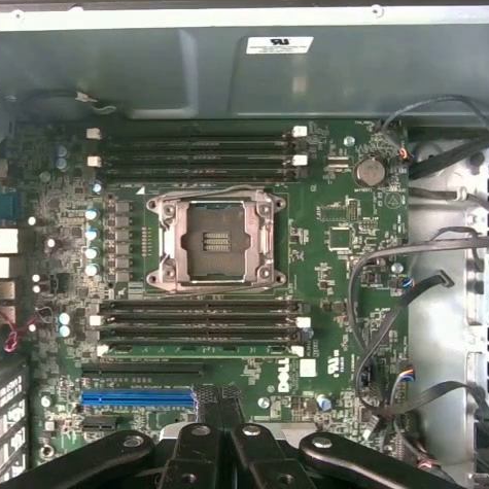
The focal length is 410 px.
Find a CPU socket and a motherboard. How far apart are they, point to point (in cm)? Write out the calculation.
CPU socket: pixel (217, 232), depth ≈ 30.2 cm
Motherboard: pixel (193, 251), depth ≈ 30.2 cm
Difference across the image ≈ 2.3 cm
Depth difference = 30.2 − 30.2 = 0.0 cm
Straight-line distance = √(difference across the image² + depth difference²) = √(2.3² + 0.0²) = 2.3 cm
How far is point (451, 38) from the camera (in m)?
0.175
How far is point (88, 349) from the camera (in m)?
0.307
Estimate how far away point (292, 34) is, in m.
0.183
